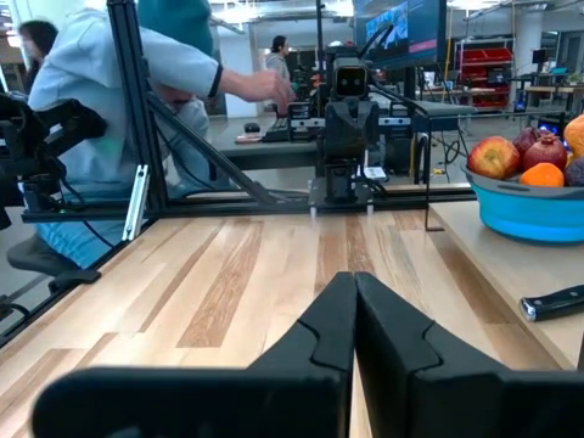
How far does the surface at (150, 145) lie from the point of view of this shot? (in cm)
74.4 cm
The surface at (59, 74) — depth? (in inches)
31.3 in
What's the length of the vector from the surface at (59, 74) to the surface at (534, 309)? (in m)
0.886 m
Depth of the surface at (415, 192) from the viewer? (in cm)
76.9 cm
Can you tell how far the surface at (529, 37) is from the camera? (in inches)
148.4 in
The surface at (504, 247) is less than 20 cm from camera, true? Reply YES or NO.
NO
